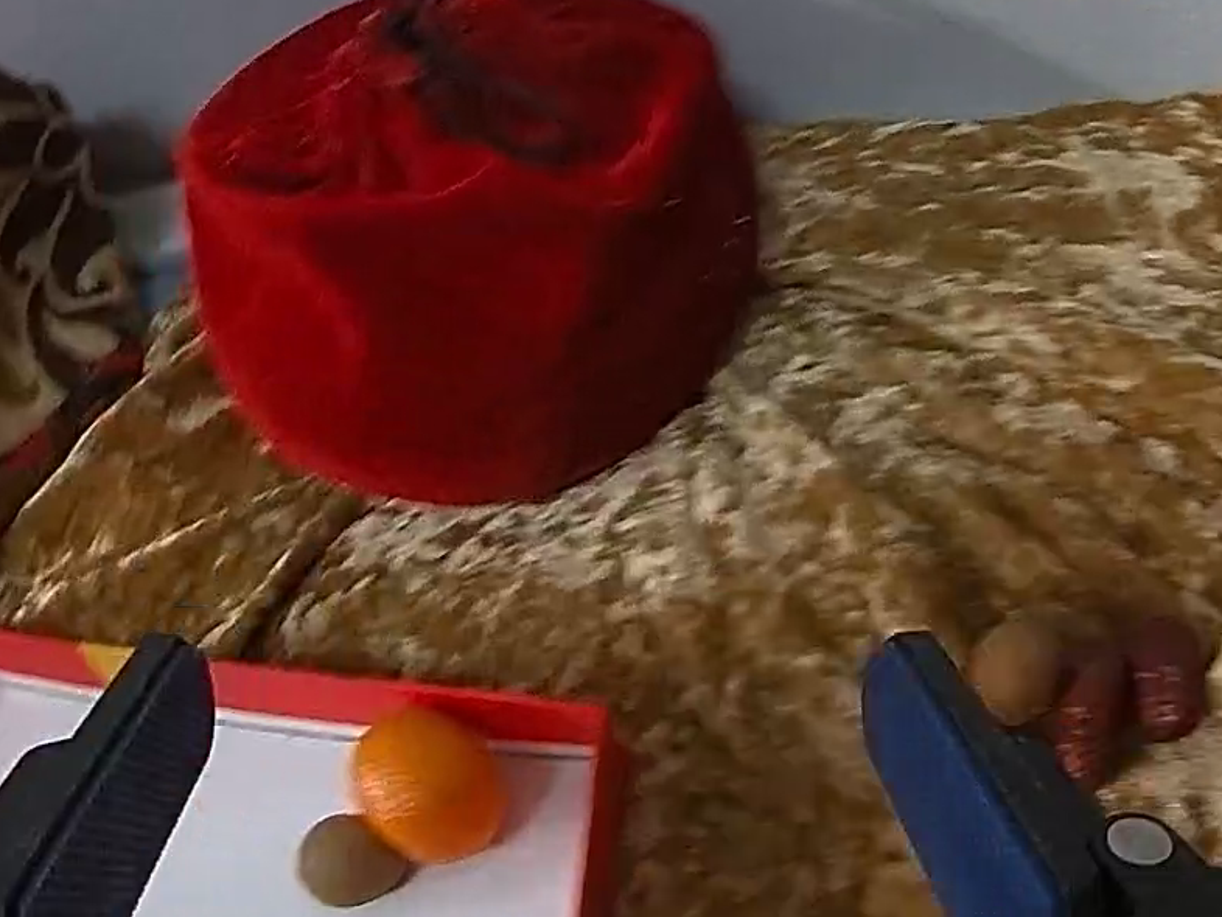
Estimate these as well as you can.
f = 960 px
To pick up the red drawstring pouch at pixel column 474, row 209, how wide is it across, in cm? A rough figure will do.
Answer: 16 cm
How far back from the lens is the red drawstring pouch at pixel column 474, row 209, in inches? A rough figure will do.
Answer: 8 in
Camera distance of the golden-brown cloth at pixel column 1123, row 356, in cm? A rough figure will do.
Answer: 21 cm
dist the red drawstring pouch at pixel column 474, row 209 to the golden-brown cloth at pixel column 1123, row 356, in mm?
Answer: 163 mm
